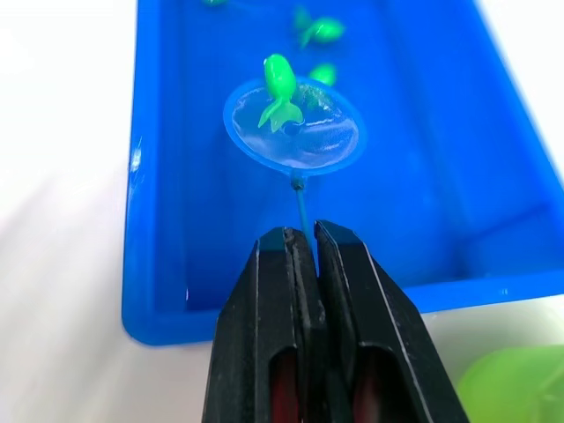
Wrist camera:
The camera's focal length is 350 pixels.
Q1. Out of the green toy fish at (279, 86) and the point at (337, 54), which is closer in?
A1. green toy fish at (279, 86)

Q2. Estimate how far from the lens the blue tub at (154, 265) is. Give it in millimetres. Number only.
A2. 121

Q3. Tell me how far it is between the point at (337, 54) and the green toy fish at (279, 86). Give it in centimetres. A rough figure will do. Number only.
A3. 10

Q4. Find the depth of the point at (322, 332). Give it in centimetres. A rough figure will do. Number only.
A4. 6

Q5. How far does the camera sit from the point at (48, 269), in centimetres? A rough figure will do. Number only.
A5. 19

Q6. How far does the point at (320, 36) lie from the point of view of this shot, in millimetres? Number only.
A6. 248

